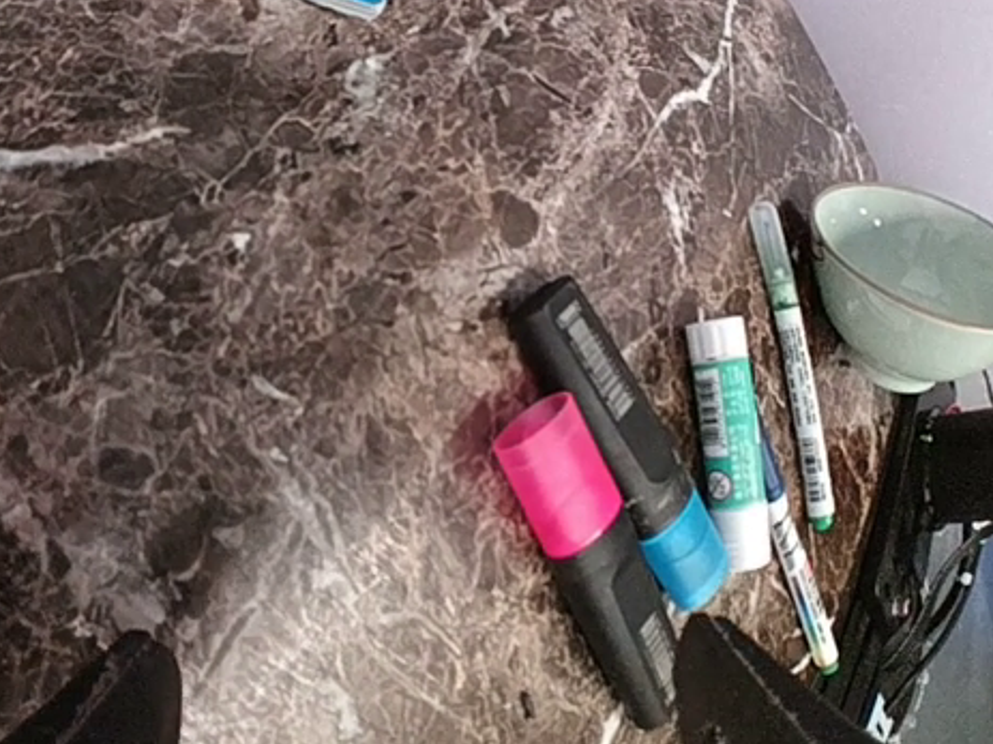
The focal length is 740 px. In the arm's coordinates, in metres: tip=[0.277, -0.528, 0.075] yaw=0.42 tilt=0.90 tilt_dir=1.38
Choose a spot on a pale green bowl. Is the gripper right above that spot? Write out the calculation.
Pale green bowl: at (957, 271)
Spot straight below the gripper: (268, 613)
Error right in the picture ≈ 0.299 m
Error up in the picture ≈ 0.103 m
Picture right, in the arm's axes = (cos(yaw), sin(yaw)) = (cos(0.42), sin(0.42)) = (0.913, 0.408)
Picture up, in the arm's axes = (-sin(yaw), cos(yaw)) = (-0.408, 0.913)
Move = error right · picture right + error up · picture up = 0.299 · (0.913, 0.408) + 0.103 · (-0.408, 0.913) = (0.231, 0.216) m
Target = tip + move = (0.277, -0.528) + (0.231, 0.216) = (0.508, -0.312) m
Length of the move = √(0.231² + 0.216²) = 0.316 m
Lined up (within 0.02 m)? 0.316 ≥ 0.02, so no
